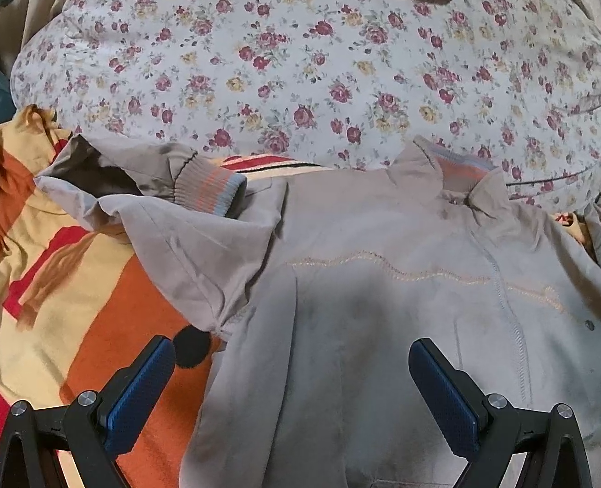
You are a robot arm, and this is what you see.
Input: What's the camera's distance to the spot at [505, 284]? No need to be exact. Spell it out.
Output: twenty centimetres
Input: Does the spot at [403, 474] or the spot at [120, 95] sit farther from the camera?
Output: the spot at [120, 95]
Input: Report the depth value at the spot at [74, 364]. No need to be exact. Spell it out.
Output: fourteen centimetres
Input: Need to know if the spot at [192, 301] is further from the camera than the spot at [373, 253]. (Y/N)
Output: N
